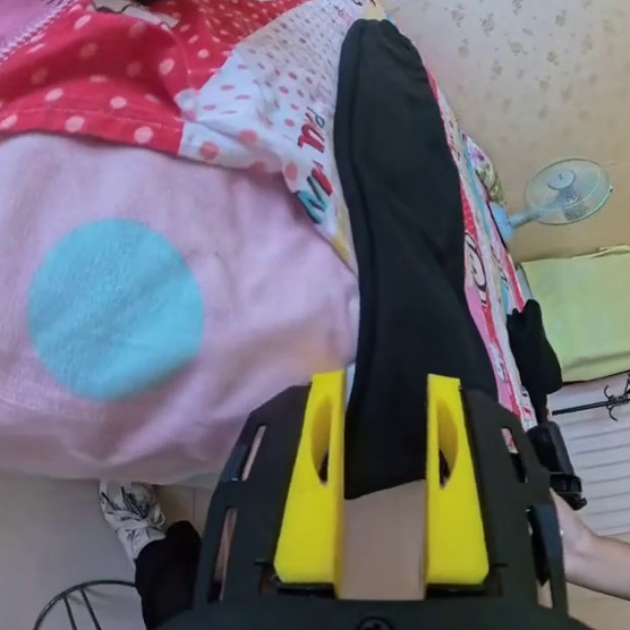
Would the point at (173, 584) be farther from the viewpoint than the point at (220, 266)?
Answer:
yes
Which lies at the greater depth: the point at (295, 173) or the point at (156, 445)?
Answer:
point at (295, 173)
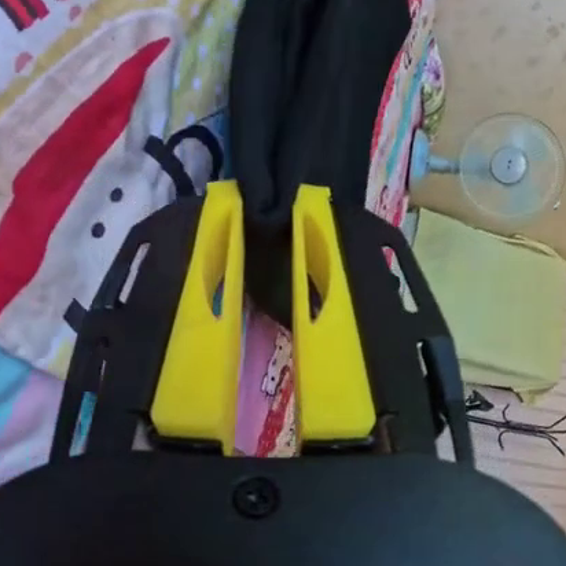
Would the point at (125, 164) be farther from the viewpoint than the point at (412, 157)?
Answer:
no
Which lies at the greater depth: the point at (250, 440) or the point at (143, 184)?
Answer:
point at (250, 440)
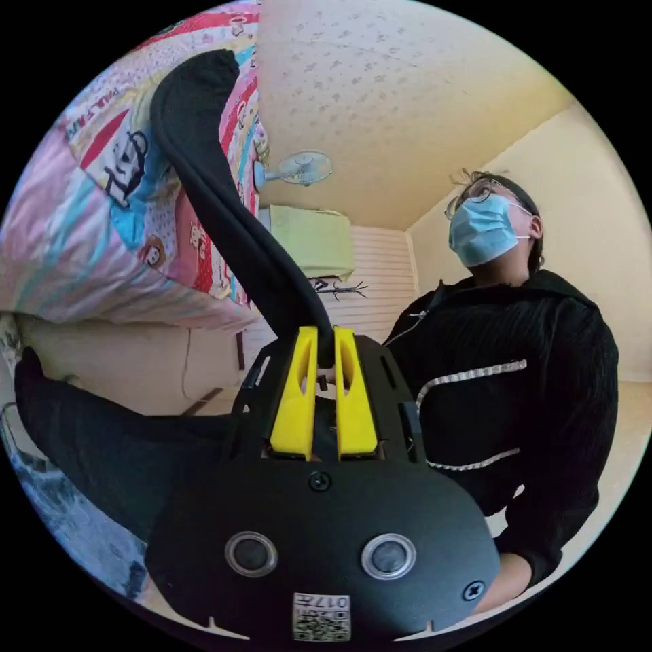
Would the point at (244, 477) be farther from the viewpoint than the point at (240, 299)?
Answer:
no
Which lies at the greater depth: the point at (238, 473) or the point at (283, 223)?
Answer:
point at (283, 223)
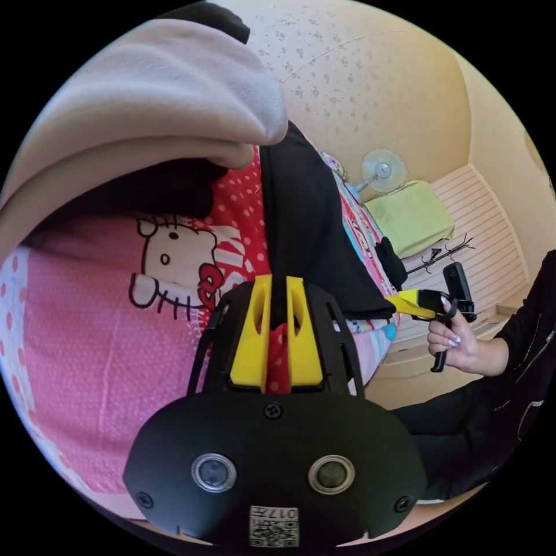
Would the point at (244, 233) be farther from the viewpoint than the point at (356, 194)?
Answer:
no
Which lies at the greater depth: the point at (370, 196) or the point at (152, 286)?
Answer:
point at (370, 196)
